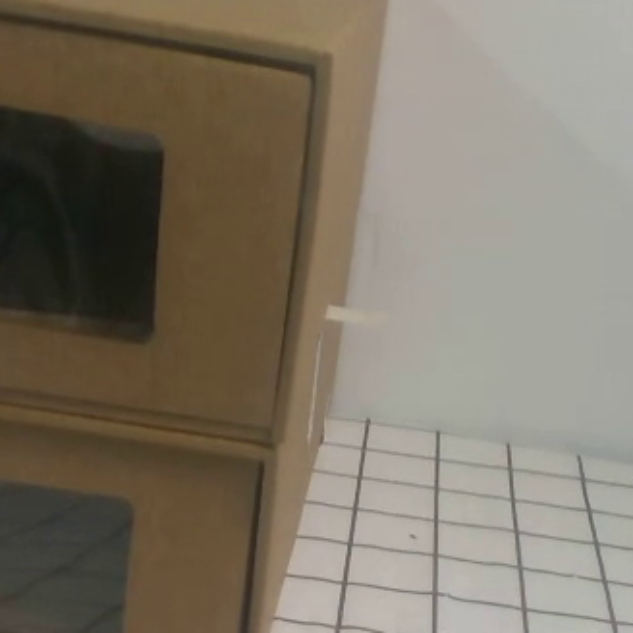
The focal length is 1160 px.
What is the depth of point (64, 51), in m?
0.352
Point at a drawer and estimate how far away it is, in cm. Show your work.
Position in the image: (62, 201)
Edges: (11, 400), (63, 27)
Apparent size = √((63 − 11)² + (400 − 27)²) = 377 px
True size ≈ 12.8 cm
Distance = focal length × true size / apparent size = 1160 × 12.8 / 377 = 39.4 cm
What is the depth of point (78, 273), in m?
0.386
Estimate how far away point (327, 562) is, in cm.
65.2
